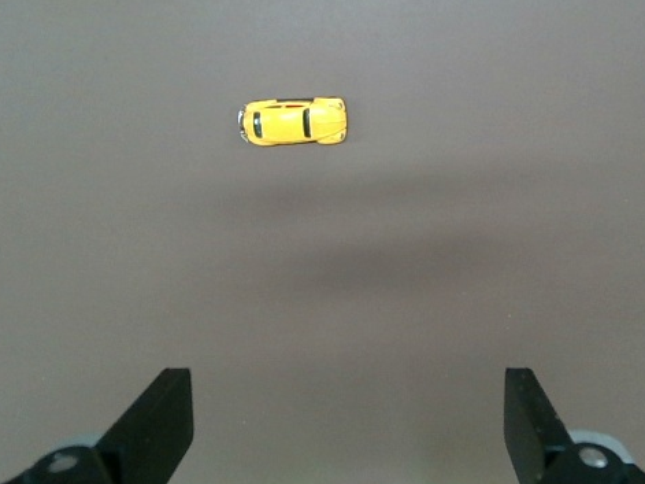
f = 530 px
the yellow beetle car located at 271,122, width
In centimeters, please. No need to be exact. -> My estimate is 4 cm.
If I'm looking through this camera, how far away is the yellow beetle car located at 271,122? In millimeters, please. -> Roughly 524 mm from the viewpoint.
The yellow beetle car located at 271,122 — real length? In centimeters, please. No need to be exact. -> Maybe 11 cm.
